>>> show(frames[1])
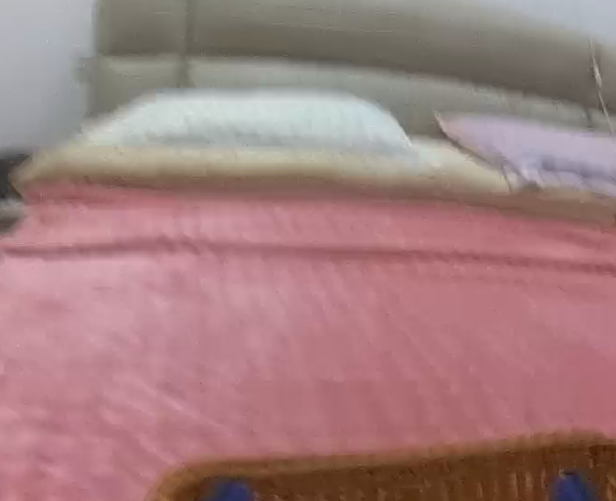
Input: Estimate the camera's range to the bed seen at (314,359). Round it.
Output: 54 cm or so.
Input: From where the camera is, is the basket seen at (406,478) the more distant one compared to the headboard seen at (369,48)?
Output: No
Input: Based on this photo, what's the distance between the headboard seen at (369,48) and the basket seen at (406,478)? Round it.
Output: roughly 151 cm
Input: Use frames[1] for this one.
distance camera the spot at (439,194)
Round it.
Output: Roughly 113 cm.
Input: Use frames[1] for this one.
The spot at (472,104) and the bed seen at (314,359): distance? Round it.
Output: That's roughly 133 cm.
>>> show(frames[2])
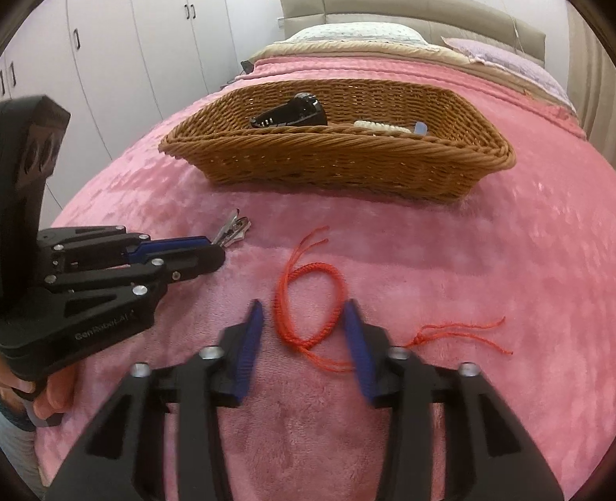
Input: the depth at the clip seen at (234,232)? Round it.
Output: Looks like 16 cm.
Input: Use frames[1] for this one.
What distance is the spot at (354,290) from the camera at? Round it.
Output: Estimated at 73 cm.
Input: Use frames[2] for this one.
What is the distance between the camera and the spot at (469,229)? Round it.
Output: Roughly 15 cm.
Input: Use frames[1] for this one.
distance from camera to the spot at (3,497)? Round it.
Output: Approximately 31 cm.
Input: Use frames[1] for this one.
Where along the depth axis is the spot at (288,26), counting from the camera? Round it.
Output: Somewhere near 156 cm.
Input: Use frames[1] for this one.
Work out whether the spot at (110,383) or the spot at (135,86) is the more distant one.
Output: Looks like the spot at (135,86).
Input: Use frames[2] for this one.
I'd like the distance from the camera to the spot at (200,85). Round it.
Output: The camera is 125 cm from the spot at (200,85).
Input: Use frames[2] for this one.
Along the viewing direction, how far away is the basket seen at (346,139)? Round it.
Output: Estimated at 13 cm.
